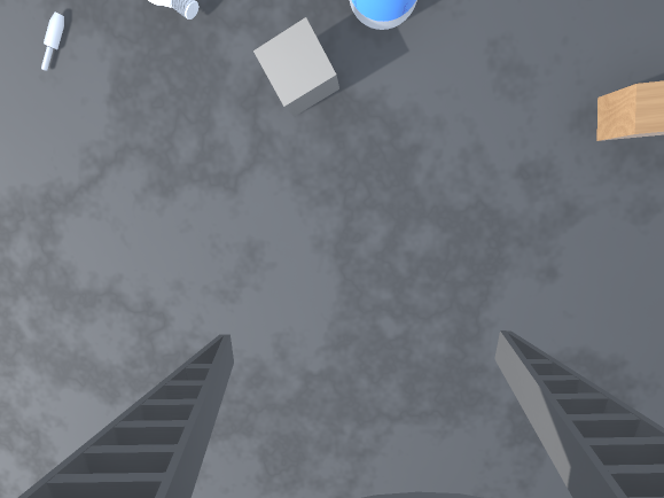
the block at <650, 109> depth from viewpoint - 24.4 cm
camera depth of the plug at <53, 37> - 29.6 cm
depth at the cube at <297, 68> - 25.6 cm
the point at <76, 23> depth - 30.1 cm
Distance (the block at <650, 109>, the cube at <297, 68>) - 22.3 cm
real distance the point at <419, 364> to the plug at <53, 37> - 37.8 cm
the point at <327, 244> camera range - 31.4 cm
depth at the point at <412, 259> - 31.1 cm
